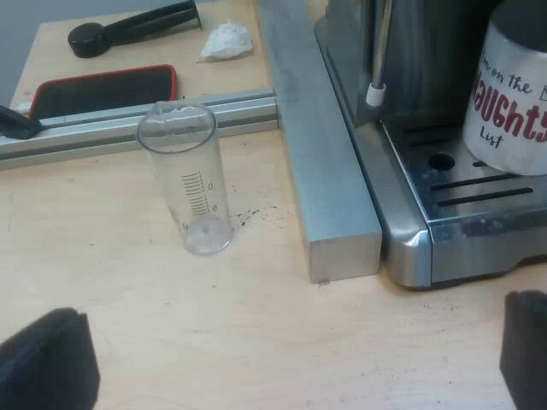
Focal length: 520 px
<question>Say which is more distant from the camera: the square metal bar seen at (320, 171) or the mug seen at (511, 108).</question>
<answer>the square metal bar</answer>
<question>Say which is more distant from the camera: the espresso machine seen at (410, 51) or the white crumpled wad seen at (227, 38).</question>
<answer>the white crumpled wad</answer>
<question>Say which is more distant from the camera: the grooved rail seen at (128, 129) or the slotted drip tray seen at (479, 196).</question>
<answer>the grooved rail</answer>
